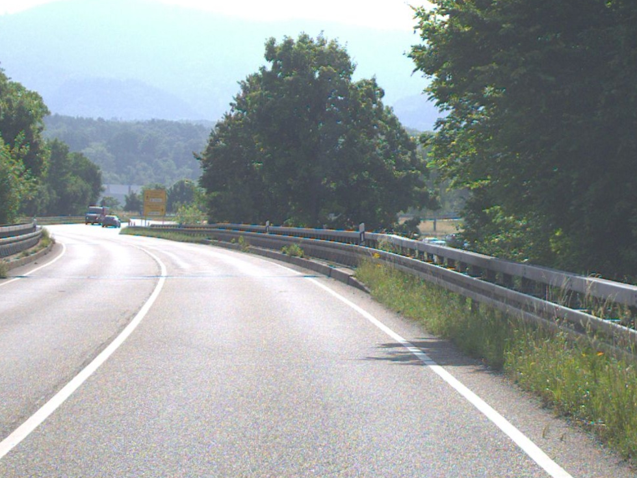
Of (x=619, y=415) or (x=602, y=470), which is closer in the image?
(x=602, y=470)

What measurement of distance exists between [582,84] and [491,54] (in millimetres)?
1518

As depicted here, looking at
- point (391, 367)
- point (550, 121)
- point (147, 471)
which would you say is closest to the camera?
point (147, 471)

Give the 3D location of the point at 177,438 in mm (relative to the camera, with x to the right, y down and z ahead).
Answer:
(-969, 1362, 15285)

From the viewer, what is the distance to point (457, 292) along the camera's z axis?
1448 inches

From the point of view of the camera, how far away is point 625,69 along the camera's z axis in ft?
93.2

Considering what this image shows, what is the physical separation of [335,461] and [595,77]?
15.3 metres

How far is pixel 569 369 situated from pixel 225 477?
5860 mm

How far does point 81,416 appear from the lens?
1676 centimetres

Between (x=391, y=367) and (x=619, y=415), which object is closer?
(x=619, y=415)

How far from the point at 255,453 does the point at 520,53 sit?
46.9ft

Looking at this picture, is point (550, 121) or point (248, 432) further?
point (550, 121)

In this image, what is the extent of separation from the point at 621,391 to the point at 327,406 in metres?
2.64

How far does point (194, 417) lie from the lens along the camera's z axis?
55.4 feet

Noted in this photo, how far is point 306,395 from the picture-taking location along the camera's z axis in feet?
62.8

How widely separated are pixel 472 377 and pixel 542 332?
137 centimetres

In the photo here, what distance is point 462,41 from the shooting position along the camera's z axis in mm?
29048

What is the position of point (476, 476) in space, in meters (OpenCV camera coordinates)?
(0.95, 1.42, 13.39)

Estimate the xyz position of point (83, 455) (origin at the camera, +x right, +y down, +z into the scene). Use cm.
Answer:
(-149, 136, 1408)

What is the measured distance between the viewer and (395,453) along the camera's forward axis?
14640 millimetres

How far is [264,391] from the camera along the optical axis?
19.4 metres

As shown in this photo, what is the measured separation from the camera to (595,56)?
28719 mm

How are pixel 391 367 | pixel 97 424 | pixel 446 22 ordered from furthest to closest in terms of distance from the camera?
1. pixel 446 22
2. pixel 391 367
3. pixel 97 424
